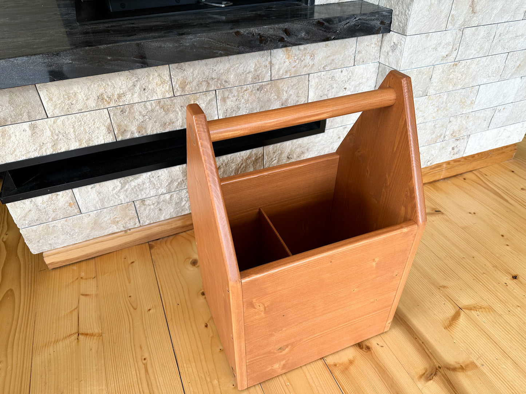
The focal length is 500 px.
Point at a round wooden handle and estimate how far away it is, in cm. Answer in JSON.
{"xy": [300, 114], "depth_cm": 70.7}
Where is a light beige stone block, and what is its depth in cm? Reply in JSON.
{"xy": [106, 91], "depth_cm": 92.8}
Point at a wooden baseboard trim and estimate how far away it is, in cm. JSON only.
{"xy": [187, 221], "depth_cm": 117.4}
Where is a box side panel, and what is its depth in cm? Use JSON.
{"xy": [322, 300], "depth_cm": 78.1}
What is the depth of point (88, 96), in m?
0.920
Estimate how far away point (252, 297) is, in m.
0.709
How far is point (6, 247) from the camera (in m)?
1.149
